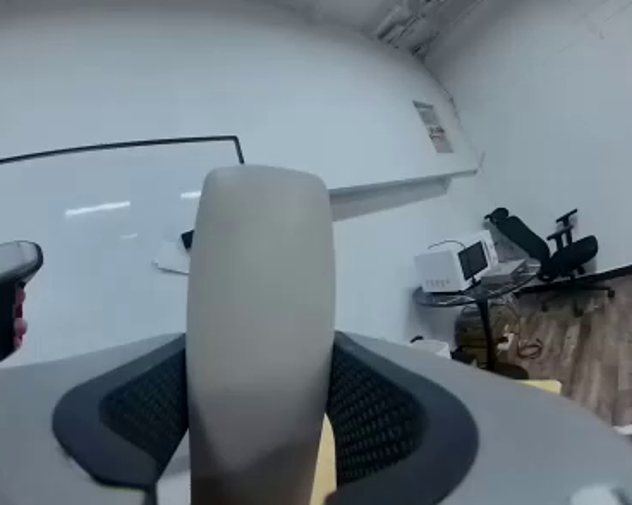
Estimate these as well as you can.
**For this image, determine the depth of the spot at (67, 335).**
549 mm

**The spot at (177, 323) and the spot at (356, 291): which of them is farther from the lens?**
the spot at (356, 291)

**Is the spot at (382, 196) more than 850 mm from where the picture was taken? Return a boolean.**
true

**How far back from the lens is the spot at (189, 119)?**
991 mm

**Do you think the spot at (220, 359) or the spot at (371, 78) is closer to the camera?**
the spot at (220, 359)

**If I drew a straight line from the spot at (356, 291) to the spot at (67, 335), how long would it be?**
1384 mm

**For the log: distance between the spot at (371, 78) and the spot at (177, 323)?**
2261 mm

